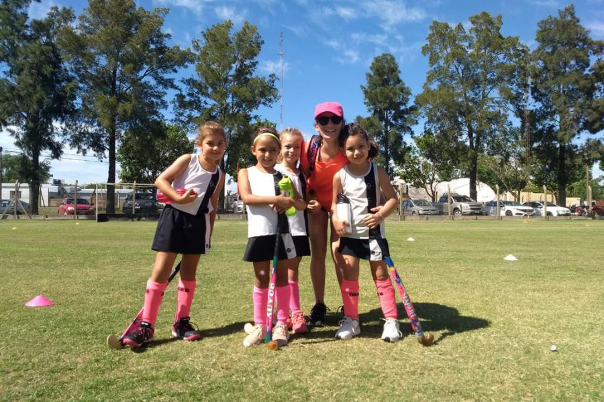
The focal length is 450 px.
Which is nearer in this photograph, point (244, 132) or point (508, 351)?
point (508, 351)

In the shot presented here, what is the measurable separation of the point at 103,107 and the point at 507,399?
33545mm

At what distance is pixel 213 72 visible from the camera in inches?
1428

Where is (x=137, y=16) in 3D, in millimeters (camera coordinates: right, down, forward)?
(-12033, -13559, 33062)

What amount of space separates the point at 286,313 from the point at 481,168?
196 feet

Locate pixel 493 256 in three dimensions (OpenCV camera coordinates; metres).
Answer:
(3.77, 1.09, 8.87)

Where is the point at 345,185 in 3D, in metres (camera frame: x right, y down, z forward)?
(0.38, -0.13, 3.92)

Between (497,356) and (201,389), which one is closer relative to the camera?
(201,389)

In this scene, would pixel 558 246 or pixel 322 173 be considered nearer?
pixel 322 173

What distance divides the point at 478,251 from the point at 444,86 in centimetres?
3390

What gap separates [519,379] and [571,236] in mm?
13957

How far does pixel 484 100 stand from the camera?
39281mm

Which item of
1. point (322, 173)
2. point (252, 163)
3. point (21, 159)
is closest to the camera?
point (322, 173)

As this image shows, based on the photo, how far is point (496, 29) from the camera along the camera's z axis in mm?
39438

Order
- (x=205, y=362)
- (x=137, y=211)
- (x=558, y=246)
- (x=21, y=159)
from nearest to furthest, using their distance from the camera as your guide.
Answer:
(x=205, y=362) → (x=558, y=246) → (x=137, y=211) → (x=21, y=159)

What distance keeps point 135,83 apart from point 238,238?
936 inches

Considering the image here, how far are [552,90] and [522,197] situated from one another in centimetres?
3528

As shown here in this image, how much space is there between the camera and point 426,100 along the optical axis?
134 feet

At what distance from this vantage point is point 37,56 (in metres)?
32.6

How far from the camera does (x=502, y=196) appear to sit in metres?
65.0

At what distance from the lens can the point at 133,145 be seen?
3397 cm

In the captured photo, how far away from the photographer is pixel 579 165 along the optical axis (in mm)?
39812

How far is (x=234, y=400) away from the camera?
2.44 metres
